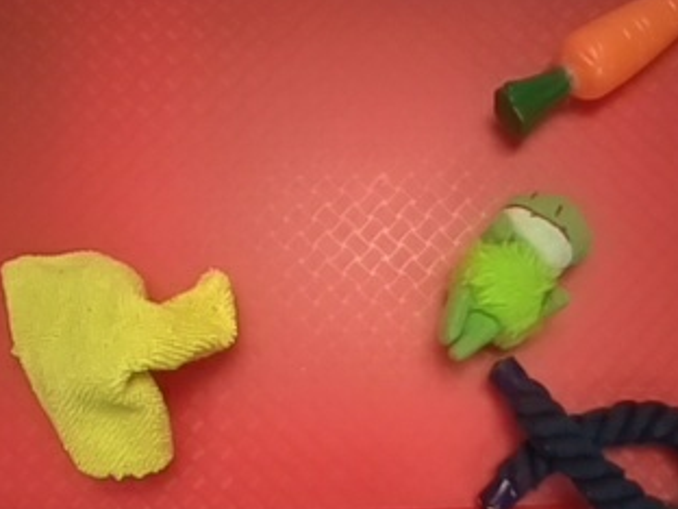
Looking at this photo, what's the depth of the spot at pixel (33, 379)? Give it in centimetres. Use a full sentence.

The camera sees the spot at pixel (33, 379) at a depth of 28 cm.

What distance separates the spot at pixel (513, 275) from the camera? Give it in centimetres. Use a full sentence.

From the viewpoint of this photo, the spot at pixel (513, 275) is 27 cm away.

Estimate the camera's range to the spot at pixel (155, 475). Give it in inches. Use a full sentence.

From the viewpoint of this photo, the spot at pixel (155, 475) is 11 in away.

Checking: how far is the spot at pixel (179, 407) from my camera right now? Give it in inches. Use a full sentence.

The estimated depth of the spot at pixel (179, 407) from the camera is 11 in.

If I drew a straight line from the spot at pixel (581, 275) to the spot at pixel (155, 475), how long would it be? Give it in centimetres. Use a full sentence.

The spot at pixel (581, 275) and the spot at pixel (155, 475) are 19 cm apart.

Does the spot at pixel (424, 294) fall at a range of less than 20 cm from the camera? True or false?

False

